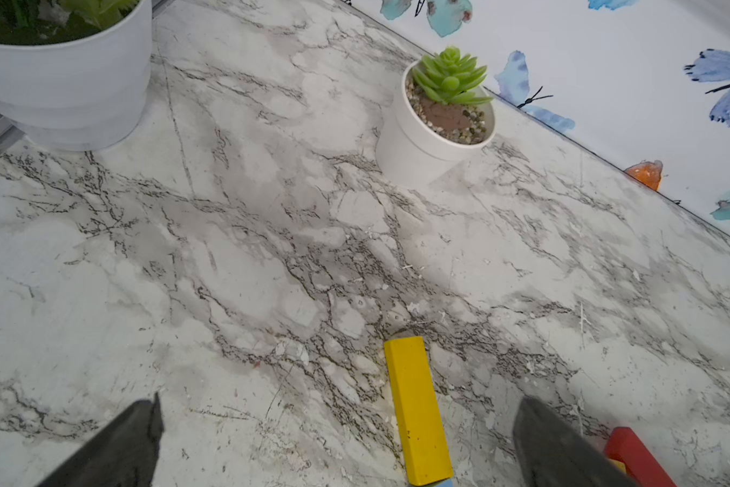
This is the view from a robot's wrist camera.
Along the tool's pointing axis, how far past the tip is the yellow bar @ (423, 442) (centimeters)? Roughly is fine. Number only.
10
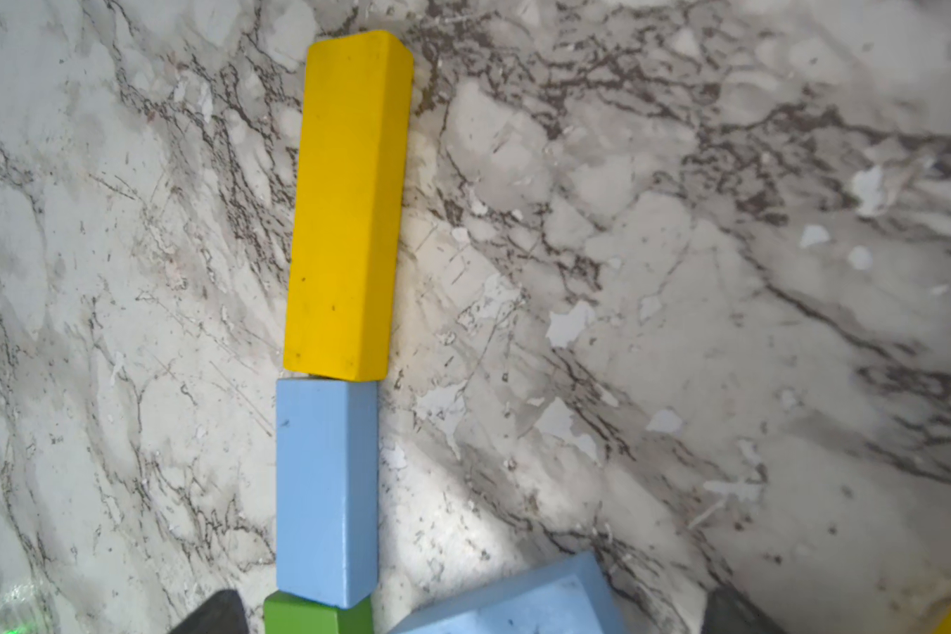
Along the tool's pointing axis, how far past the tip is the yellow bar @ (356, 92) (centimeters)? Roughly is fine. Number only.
9
